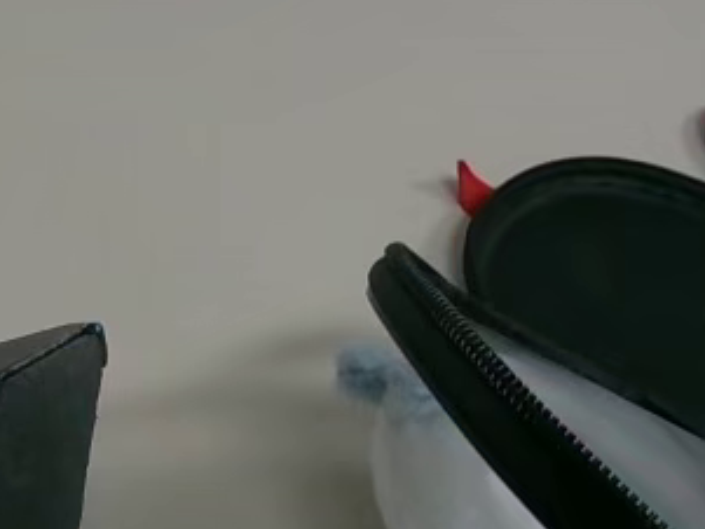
<question>How far away from the viewer does pixel (486, 216) sit, in millimeters? Tell me briefly.</question>
<answer>From the lens, pixel (486, 216) is about 319 millimetres away.</answer>
<question>How far does the camera sit from pixel (12, 452), in millimeters? Tell me briefly.</question>
<answer>The camera's distance to pixel (12, 452) comes out to 76 millimetres.</answer>
<question>What distance separates pixel (500, 455) from the camera, in millimeters? Tell me briefly.</question>
<answer>Looking through the camera, pixel (500, 455) is about 112 millimetres away.</answer>
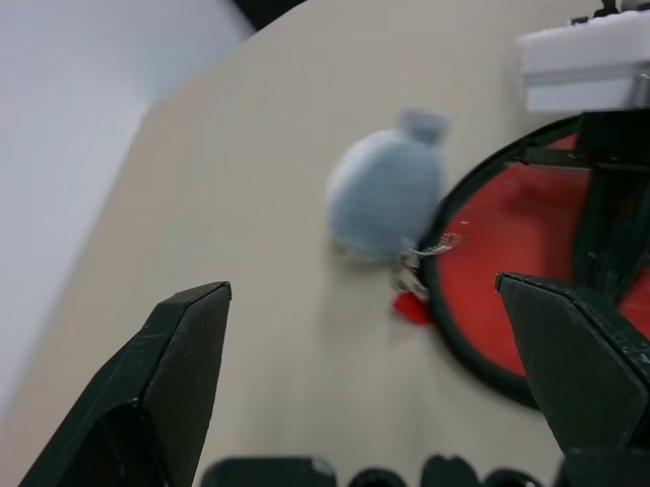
<question>How far away from the viewer does pixel (641, 53) sit, in millimeters? Tell me briefly.</question>
<answer>From the lens, pixel (641, 53) is about 109 millimetres away.</answer>
<question>How far does the camera sit from pixel (530, 195), in millimeters? Tell me briefly.</question>
<answer>The camera's distance to pixel (530, 195) comes out to 231 millimetres.</answer>
<question>What distance separates pixel (164, 339) from the camera, in millimeters? Tell me briefly.</question>
<answer>Looking through the camera, pixel (164, 339) is about 69 millimetres away.</answer>
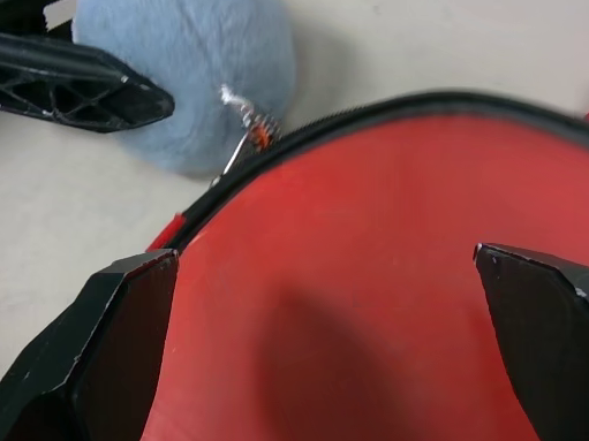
<question>How far away from the viewer does pixel (263, 411) sit, in millimeters? Tell me briefly.</question>
<answer>From the lens, pixel (263, 411) is about 110 millimetres away.</answer>
<question>How far does the camera sit from pixel (8, 43), in millimeters? Tell me briefly.</question>
<answer>The camera's distance to pixel (8, 43) comes out to 151 millimetres.</answer>
<question>What distance separates pixel (160, 29) from the camera, in millimeters? Tell me briefly.</question>
<answer>Looking through the camera, pixel (160, 29) is about 144 millimetres away.</answer>
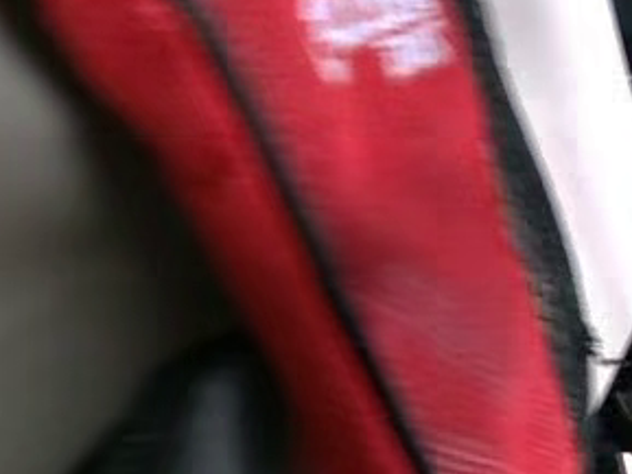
<question>How far away from the viewer does pixel (182, 352) sit, in millimeters? Tell me briefly.</question>
<answer>From the lens, pixel (182, 352) is about 94 millimetres away.</answer>
<question>How far does the camera sit from pixel (377, 60), in millimeters? Tell me briefly.</question>
<answer>The camera's distance to pixel (377, 60) comes out to 116 millimetres.</answer>
<question>What distance separates pixel (296, 413) from the camera, in millimeters? Tell me briefly.</question>
<answer>Looking through the camera, pixel (296, 413) is about 94 millimetres away.</answer>
